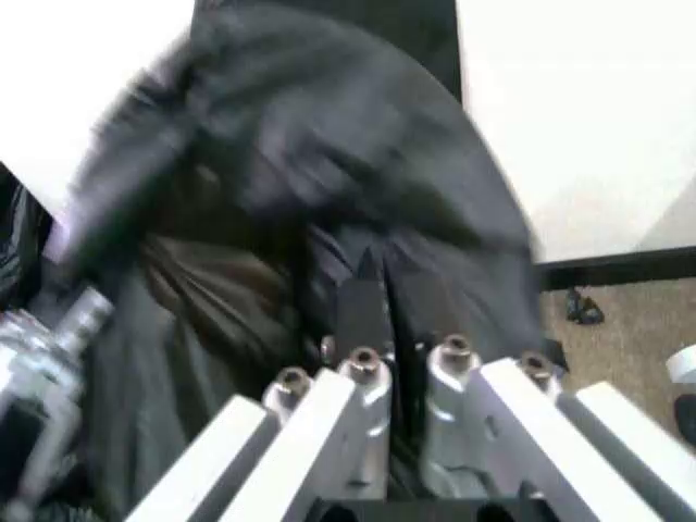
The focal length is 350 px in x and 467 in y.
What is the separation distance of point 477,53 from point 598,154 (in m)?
0.19

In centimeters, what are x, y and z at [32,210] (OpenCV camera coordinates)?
(-57.0, -7.3, 64.4)

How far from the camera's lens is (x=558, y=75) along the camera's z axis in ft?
1.28

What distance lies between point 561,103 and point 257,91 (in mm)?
387

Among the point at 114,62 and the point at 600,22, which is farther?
the point at 114,62

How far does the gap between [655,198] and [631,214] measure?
0.03 m

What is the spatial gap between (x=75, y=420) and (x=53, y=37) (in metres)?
0.47

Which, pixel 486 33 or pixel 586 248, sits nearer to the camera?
pixel 486 33

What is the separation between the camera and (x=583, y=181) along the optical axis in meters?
0.46

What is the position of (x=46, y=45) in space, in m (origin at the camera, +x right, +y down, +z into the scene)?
(-0.405, -0.223, 0.480)

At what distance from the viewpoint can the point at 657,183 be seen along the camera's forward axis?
1.454ft

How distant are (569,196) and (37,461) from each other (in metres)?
0.56

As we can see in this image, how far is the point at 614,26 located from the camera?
14.07 inches

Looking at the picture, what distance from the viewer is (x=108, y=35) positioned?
45.6 cm

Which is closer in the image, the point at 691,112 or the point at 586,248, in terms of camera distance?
the point at 691,112

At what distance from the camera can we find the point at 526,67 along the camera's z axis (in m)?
0.39

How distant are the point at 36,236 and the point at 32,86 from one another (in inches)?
9.06

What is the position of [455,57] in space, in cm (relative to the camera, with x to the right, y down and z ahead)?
(12.3, -16.9, 38.4)

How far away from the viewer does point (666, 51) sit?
0.36m

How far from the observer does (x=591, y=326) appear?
0.53 metres

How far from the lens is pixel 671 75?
373 millimetres
